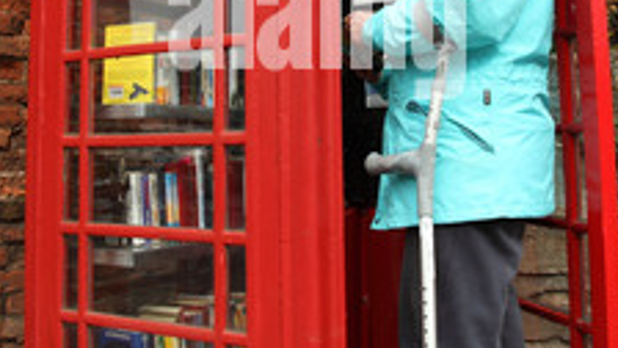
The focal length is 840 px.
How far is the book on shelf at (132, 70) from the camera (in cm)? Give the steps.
Opposite edges: (131, 22), (131, 106)
Real span ≈ 28.7 cm
Apparent span = 106 − 22 = 84 px
Distance from the camera = focal length × real span ÷ apparent span = 840 × 28.7 ÷ 84 = 287.0 cm
